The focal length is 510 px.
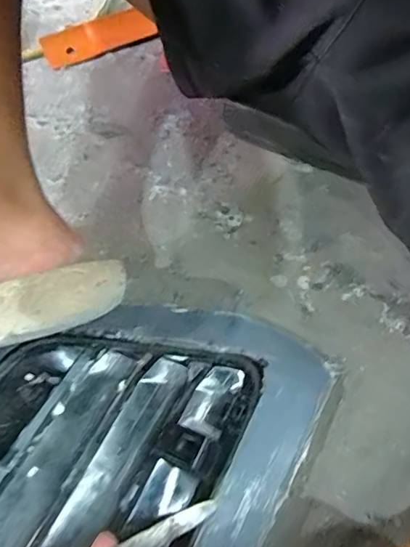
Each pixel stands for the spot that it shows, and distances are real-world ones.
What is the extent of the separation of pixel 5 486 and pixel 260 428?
165 millimetres

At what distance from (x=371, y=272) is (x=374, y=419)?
124 mm

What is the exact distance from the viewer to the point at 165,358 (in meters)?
0.363

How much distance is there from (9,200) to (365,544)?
1.067 ft

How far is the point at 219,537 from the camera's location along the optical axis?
0.977ft

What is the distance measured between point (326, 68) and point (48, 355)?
0.299 metres

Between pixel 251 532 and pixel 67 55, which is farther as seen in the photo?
pixel 67 55

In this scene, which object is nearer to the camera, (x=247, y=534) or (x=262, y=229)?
(x=247, y=534)

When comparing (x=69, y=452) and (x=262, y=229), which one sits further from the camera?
(x=262, y=229)

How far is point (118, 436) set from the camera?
1.107 feet

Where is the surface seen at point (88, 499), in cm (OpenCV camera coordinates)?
(-7.2, 14.1, 32.0)

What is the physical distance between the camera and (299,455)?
1.044ft

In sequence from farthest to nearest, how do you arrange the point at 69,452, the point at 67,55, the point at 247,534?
1. the point at 67,55
2. the point at 69,452
3. the point at 247,534

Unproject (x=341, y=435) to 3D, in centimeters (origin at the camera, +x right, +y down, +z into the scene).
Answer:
(9.6, 11.4, 34.6)

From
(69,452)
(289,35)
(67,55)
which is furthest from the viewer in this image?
(67,55)

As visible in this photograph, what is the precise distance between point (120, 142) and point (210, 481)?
0.351m

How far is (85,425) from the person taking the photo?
353 mm

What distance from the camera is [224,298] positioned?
41.8cm

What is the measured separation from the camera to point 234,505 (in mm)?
307

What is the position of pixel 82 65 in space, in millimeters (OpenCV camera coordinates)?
(-140, -240, 614)

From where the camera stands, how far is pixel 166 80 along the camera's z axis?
57.5 cm

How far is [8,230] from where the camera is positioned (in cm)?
35.5

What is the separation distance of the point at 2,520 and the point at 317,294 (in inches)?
10.57
